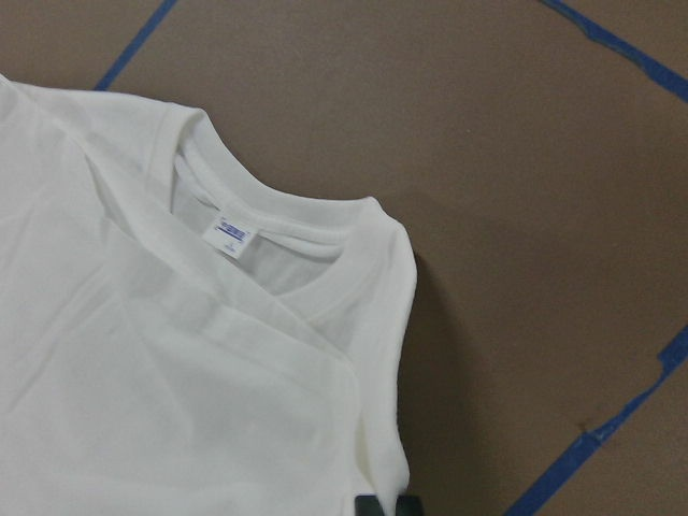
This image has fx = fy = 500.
Quick one: depth of the small label? Reply in plain English. -> 312 mm from the camera.
Tell me the width of the small label in the real world. Reply in plain English. -> About 20 mm across.
